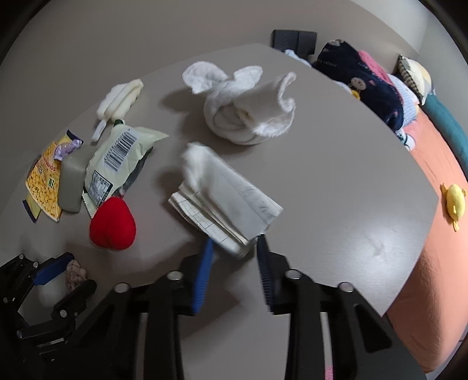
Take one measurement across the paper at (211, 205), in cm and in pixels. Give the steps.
True span ≈ 4.8 cm
Edges: (195, 226), (238, 174)
Span in pixels = √((238 - 195)² + (226 - 174)²) = 67 px
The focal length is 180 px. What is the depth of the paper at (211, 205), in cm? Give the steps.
Depth = focal length · true span / span in pixels = 180 · 4.8 / 67 = 12.9 cm
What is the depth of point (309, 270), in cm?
12.1
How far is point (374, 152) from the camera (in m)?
0.167
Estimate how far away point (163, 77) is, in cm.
24.8
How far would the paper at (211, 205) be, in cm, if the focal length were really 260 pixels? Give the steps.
Depth = focal length · true span / span in pixels = 260 · 4.8 / 67 = 18.6 cm
